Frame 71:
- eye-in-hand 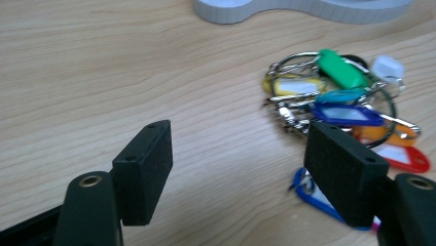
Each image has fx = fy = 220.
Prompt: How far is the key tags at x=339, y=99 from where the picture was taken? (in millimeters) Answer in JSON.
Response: {"value_mm": 134}

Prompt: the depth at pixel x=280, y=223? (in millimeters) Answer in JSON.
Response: {"value_mm": 119}

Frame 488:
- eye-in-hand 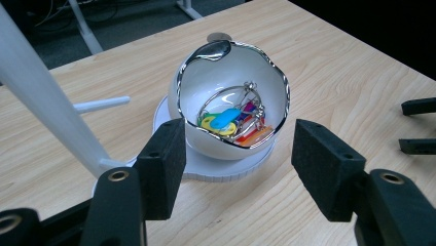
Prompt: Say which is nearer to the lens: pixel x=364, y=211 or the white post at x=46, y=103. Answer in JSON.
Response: {"value": "pixel x=364, y=211"}

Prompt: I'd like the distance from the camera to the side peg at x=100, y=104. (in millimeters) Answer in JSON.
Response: {"value_mm": 167}

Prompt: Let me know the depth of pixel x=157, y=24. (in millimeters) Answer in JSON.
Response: {"value_mm": 1622}

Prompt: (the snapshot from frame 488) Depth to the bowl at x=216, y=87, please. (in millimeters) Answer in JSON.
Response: {"value_mm": 298}

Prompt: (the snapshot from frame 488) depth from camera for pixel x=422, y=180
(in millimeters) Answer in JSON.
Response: {"value_mm": 285}

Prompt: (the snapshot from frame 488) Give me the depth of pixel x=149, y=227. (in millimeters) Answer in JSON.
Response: {"value_mm": 235}

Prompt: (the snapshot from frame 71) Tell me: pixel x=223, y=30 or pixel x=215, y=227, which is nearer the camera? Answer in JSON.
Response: {"value": "pixel x=215, y=227"}

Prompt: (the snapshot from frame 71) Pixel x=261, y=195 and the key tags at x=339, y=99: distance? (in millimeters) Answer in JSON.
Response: {"value_mm": 74}

